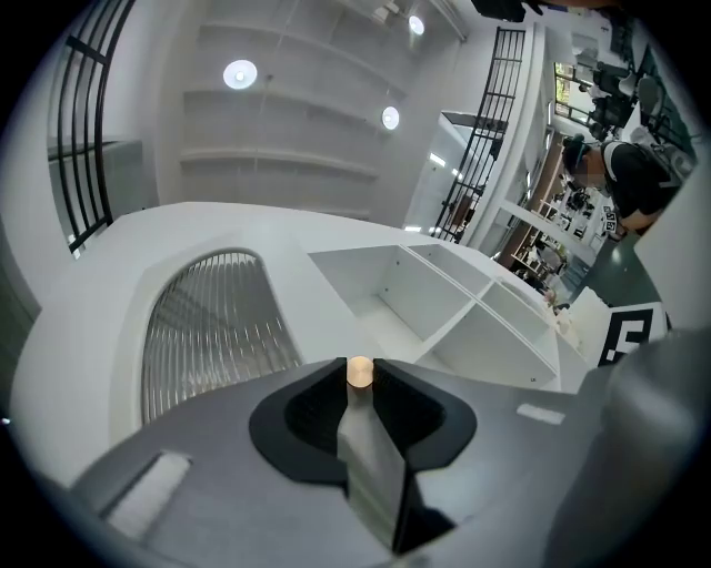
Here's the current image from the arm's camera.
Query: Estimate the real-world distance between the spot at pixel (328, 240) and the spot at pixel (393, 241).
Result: 1.9 ft.
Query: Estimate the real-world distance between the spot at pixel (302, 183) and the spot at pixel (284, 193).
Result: 1.7 ft.
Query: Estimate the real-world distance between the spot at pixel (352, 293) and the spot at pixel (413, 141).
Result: 18.2 ft.
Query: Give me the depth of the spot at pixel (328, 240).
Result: 3.3 ft.
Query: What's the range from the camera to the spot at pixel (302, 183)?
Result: 12.4 ft.
